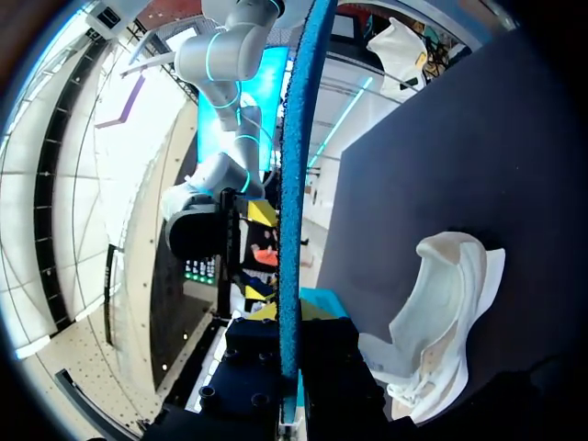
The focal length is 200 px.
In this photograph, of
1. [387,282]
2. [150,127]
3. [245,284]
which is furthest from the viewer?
[150,127]

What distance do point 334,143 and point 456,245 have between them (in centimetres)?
489.3

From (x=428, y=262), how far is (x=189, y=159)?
6.762m

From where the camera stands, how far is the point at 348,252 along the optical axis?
679 mm

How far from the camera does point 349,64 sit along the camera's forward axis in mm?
1310

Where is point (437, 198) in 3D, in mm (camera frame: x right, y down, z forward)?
(259, -47, 274)

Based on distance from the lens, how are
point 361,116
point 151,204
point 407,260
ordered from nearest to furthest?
point 407,260
point 361,116
point 151,204

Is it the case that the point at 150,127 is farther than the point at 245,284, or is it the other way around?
the point at 150,127

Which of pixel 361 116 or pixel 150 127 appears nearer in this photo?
pixel 361 116

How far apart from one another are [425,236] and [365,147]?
0.478 meters

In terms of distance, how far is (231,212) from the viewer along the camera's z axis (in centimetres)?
25.2

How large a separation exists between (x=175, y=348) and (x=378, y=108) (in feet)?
30.376

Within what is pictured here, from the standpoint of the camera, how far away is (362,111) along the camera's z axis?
2.798 meters

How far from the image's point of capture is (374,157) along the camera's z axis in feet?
1.874

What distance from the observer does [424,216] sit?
1.009 feet

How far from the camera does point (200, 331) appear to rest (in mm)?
6245

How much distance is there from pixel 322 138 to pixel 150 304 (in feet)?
23.914

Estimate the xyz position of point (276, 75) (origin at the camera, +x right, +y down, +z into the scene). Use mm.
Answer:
(-116, -1054, 1074)

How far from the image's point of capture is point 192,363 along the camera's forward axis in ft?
16.037

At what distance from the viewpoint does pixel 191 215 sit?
0.234 metres

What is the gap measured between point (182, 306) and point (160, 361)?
2.548 metres

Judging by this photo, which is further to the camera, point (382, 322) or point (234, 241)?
point (382, 322)

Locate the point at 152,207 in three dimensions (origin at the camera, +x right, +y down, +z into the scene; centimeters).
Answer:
(-411.5, -52.5, 461.2)
